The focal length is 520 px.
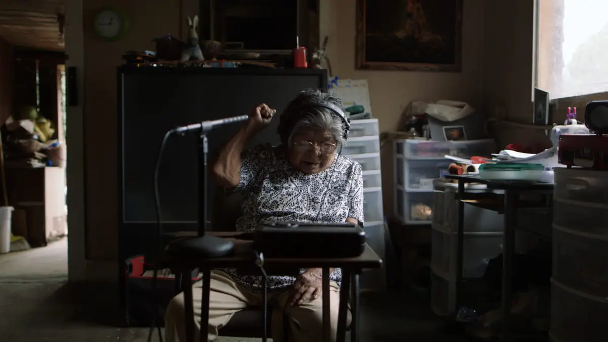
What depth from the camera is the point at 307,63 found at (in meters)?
3.52

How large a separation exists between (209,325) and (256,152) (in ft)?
2.07

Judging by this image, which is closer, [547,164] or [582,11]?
[547,164]

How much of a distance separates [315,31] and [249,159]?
2.00 m

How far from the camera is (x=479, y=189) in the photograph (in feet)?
8.43

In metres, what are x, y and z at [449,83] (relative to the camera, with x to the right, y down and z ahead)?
(1.04, -0.63, 3.69)

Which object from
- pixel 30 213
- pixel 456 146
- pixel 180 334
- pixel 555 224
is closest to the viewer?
pixel 180 334

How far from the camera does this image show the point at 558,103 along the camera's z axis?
275cm

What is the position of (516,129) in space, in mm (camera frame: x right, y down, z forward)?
(1326, -259, 3225)

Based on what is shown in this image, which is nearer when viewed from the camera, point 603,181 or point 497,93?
point 603,181

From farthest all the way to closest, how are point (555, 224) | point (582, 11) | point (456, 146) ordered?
point (456, 146), point (582, 11), point (555, 224)

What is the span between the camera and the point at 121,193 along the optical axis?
9.76 feet

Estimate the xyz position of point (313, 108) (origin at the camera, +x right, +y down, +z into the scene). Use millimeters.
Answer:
(32, -212, 1754)

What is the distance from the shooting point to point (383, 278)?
335 cm

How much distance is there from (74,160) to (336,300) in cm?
266

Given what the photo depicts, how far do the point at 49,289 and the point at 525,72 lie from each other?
334 centimetres

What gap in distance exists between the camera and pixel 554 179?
191cm

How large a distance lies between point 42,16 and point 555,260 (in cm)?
530

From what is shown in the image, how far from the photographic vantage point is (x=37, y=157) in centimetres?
528

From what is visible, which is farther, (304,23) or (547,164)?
(304,23)

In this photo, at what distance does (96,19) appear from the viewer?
11.5ft

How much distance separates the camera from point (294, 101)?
1.83 metres

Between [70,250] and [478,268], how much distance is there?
2.69 m
